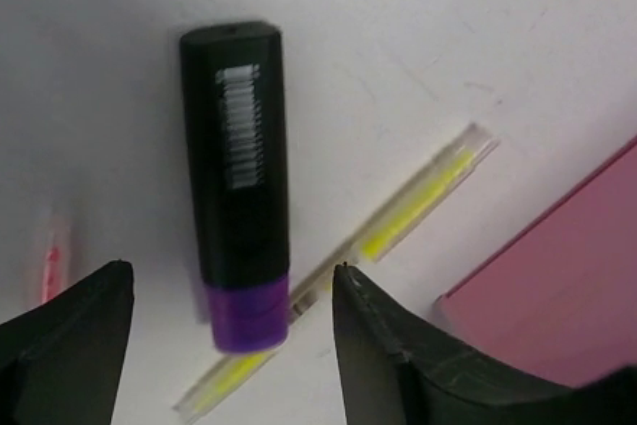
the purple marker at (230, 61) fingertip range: 5.5 cm
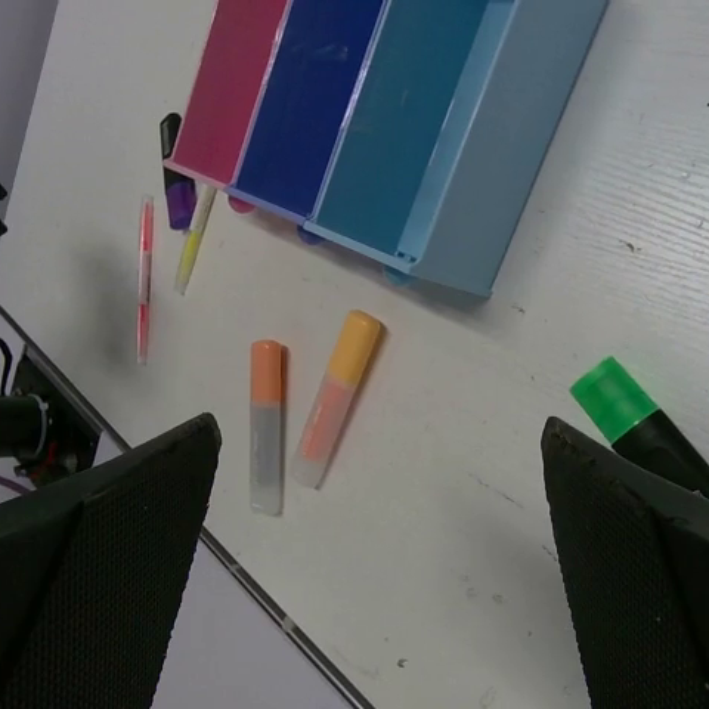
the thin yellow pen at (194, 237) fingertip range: 38.8 cm
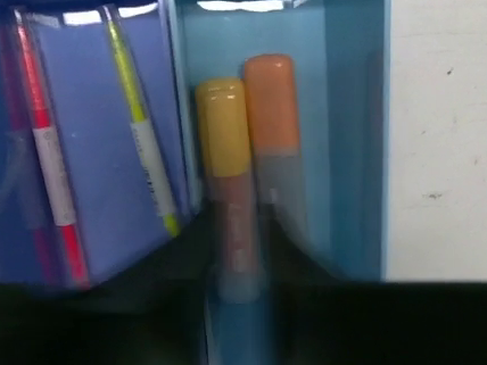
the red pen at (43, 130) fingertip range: 11.1 cm
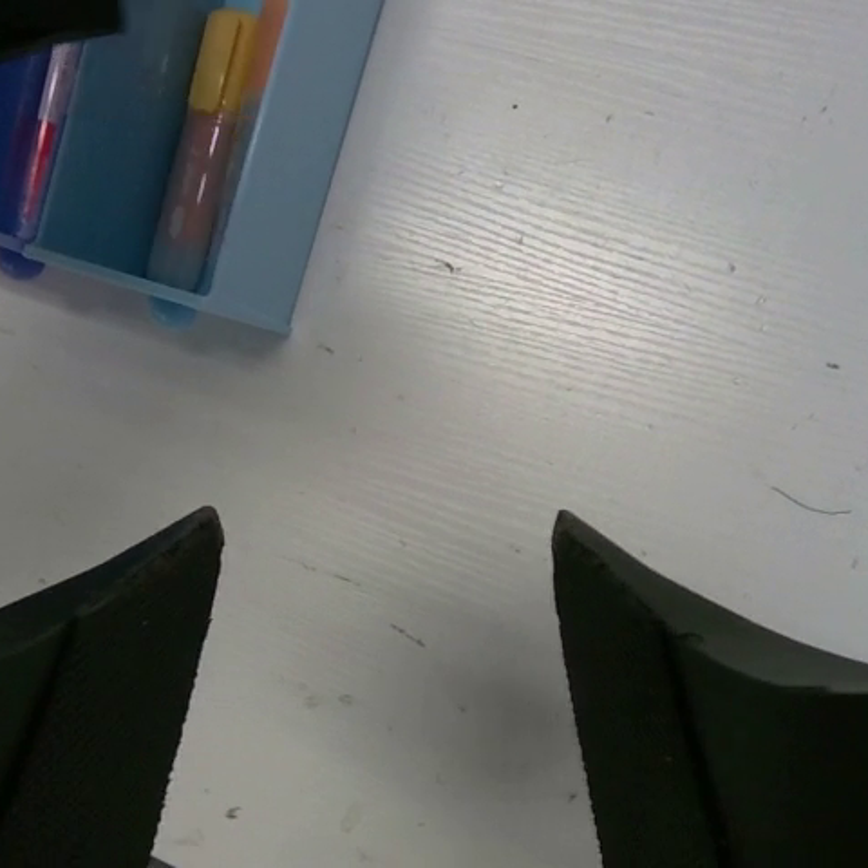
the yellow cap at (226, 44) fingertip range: 24.1 cm
